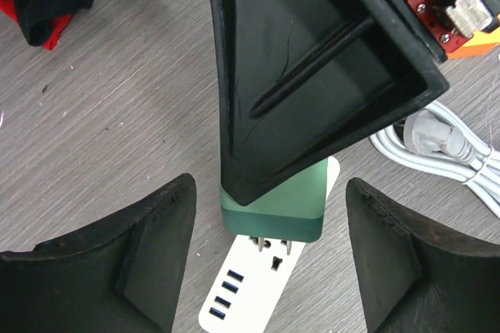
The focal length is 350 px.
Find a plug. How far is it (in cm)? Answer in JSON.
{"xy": [289, 203], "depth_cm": 12.5}
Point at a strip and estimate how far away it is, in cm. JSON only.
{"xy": [252, 289], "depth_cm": 25.6}
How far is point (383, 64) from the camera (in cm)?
9.0
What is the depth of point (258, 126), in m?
0.107
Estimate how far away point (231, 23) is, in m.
0.096
